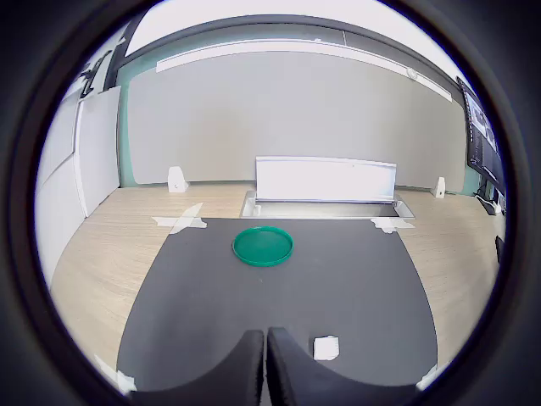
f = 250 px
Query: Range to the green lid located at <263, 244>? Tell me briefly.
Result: Roughly 13.7 inches.
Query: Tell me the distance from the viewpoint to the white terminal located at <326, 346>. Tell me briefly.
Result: It's about 7.3 inches away.
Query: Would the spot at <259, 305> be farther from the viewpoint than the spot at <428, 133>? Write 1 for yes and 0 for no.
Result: 0
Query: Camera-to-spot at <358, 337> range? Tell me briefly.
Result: I'd estimate 7.7 inches.
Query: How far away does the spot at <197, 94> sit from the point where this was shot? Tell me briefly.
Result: Estimated at 17.3 inches.
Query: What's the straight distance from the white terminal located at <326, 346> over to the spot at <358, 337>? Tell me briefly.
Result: Straight line: 1.6 inches.
